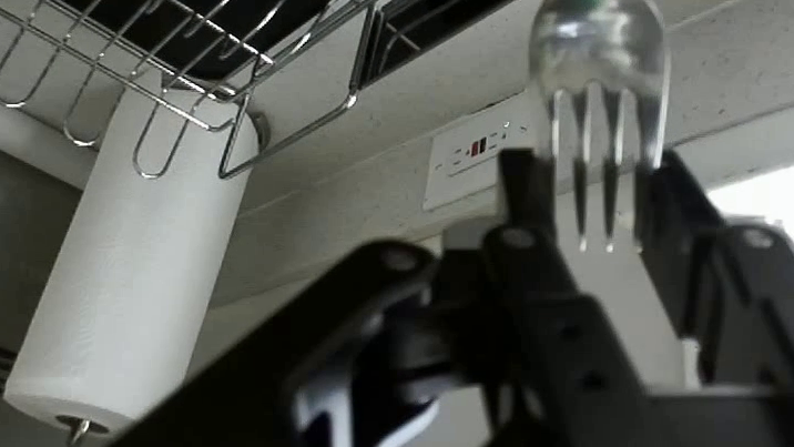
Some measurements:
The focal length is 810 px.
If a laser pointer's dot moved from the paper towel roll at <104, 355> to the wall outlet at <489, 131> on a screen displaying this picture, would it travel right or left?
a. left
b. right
b
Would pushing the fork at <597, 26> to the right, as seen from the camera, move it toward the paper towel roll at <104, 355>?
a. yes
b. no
b
